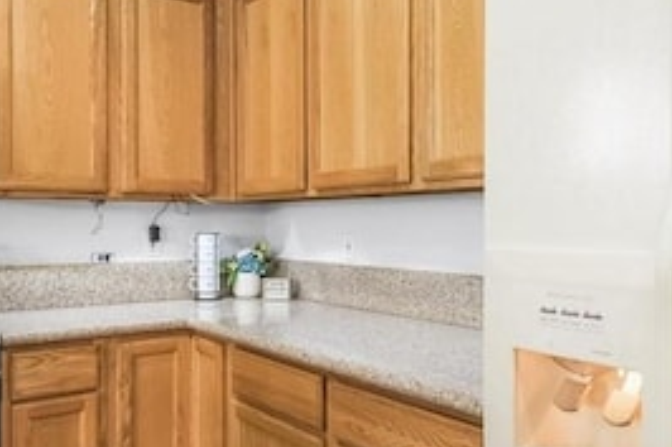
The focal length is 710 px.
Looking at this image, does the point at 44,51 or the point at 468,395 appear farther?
the point at 44,51

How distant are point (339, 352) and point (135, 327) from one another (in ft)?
3.14

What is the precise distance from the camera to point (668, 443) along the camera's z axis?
90 cm

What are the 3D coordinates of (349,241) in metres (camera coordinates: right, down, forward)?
(0.08, 0.07, 2.89)

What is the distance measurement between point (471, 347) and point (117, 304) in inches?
67.1

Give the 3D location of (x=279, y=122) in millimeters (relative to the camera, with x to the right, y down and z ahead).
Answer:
(-198, -389, 2770)

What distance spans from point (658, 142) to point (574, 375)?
0.44m

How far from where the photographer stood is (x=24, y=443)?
235cm

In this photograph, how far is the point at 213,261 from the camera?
10.3 ft

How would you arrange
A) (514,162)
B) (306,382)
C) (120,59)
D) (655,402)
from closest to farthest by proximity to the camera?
1. (655,402)
2. (514,162)
3. (306,382)
4. (120,59)

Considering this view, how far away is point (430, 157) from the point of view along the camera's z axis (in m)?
2.02

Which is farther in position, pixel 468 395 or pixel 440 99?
pixel 440 99

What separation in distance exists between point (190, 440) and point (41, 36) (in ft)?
5.08

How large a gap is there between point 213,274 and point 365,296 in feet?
2.48

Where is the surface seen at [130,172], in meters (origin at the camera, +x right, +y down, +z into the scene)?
(-0.78, -0.20, 2.90)

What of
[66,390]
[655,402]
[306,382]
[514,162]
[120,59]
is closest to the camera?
[655,402]

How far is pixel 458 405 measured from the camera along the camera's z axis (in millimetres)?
1378

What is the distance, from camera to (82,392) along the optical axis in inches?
96.1

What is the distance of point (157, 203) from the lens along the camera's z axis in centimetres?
322

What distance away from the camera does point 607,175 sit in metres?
1.01

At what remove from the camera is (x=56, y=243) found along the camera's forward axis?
3.04 m

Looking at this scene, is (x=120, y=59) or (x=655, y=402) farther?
(x=120, y=59)

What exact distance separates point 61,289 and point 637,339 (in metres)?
2.54
